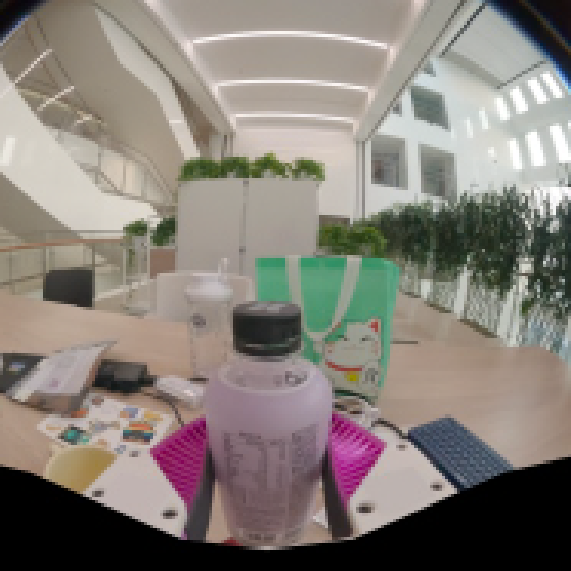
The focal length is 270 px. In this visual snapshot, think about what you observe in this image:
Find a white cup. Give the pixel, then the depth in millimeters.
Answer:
(210, 287), 465 millimeters

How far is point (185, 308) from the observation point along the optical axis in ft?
3.091

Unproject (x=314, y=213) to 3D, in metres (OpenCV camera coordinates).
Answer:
(0.314, -0.769, 2.777)

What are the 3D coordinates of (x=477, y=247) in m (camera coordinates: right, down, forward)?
(2.187, -0.480, 2.434)

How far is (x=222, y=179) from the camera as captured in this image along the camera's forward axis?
2.781m

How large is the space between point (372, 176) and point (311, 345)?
7056mm

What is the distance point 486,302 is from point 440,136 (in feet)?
15.036

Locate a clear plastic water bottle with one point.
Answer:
[268, 425]

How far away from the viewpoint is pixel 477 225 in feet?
7.787

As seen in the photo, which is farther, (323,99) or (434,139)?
(323,99)

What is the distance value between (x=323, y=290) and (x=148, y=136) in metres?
6.062

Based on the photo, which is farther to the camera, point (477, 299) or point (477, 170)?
point (477, 170)

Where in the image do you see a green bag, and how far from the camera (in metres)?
(339, 302), 0.444 metres

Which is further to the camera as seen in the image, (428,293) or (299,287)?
(428,293)

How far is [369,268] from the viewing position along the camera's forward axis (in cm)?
43.7

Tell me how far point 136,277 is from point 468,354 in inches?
149.01

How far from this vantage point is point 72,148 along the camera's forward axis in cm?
293.7

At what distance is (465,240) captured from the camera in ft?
8.788

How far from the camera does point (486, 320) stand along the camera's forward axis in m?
2.407

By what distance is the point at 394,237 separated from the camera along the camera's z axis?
430.3 cm
